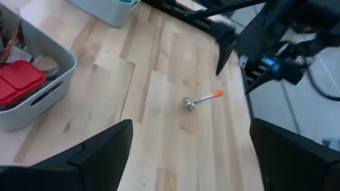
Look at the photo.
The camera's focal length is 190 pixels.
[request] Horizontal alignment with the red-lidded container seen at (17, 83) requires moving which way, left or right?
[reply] Left.
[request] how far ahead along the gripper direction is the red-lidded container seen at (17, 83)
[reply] 13.1 cm.
